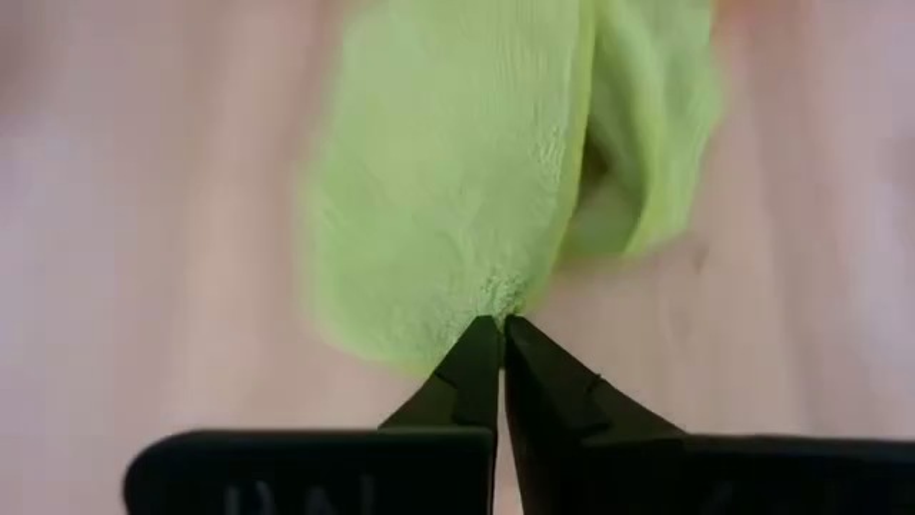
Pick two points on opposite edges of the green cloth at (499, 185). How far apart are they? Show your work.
True span ≈ 15.2 cm
Edges: (300, 185), (692, 185)
Span in pixels = 692 − 300 = 392 px
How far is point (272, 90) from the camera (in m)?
0.200
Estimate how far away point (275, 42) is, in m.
0.205
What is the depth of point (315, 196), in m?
0.179
